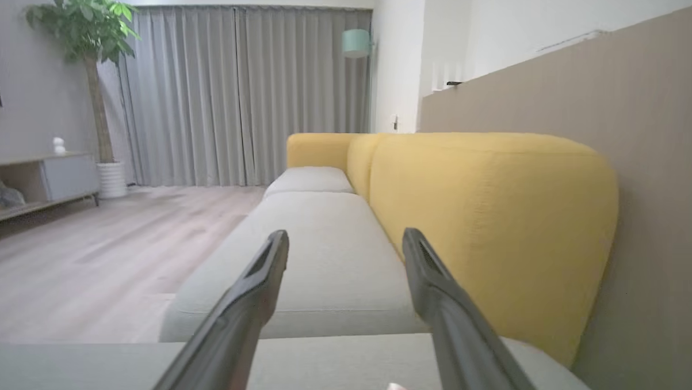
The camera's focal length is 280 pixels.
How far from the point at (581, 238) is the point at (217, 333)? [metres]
About 0.627 m
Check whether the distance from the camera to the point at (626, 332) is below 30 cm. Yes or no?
No
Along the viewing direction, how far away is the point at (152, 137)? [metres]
About 3.412 m
